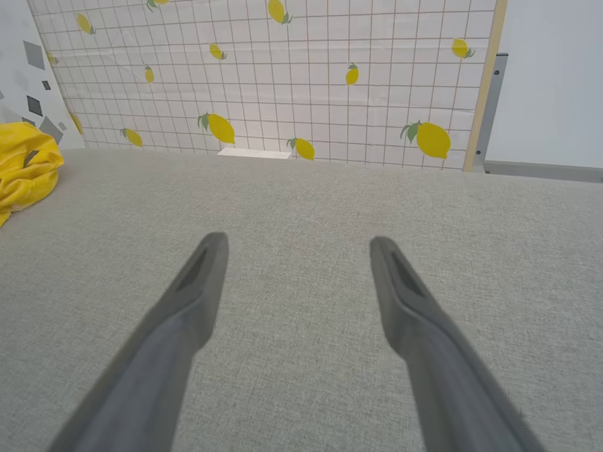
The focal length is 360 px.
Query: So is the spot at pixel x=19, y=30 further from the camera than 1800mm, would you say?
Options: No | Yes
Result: No
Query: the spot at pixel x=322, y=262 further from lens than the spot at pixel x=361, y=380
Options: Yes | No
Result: Yes
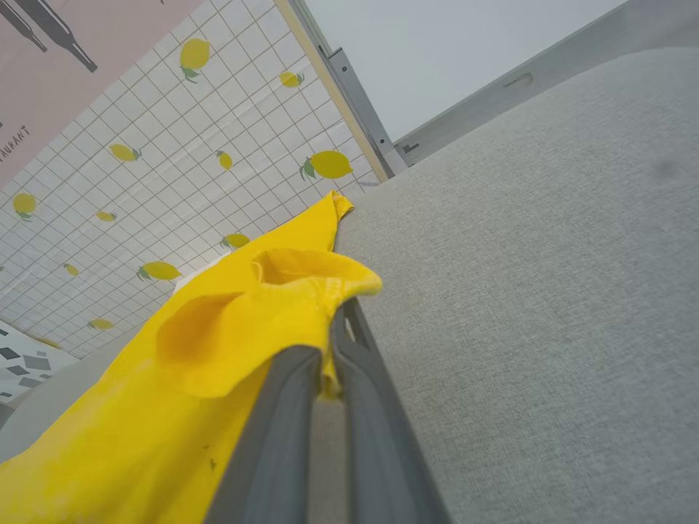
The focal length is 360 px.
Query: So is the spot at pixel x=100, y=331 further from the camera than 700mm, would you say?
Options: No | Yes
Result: Yes
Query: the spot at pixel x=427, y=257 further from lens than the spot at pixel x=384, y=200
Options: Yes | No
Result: No
